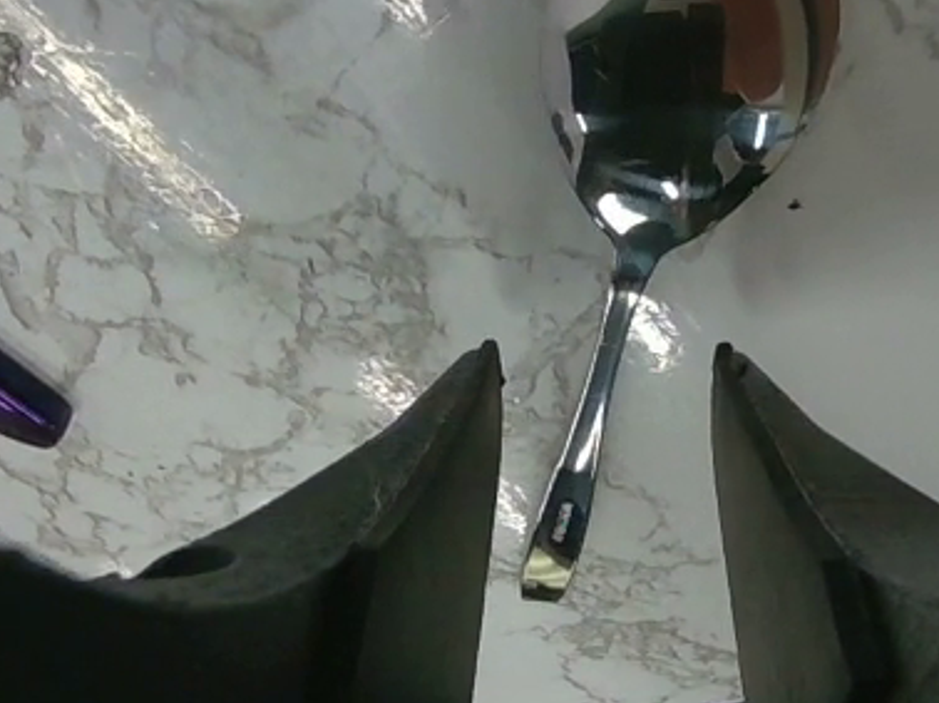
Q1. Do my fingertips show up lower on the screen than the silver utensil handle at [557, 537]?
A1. No.

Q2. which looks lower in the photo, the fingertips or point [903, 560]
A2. In the photo, point [903, 560] appears lower than the fingertips.

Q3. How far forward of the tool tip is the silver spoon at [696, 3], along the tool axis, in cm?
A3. Roughly 1.2 cm ahead of the tips.

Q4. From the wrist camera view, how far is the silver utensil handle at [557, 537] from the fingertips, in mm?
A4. I'd put it at 66 mm.

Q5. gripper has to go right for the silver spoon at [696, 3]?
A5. Yes

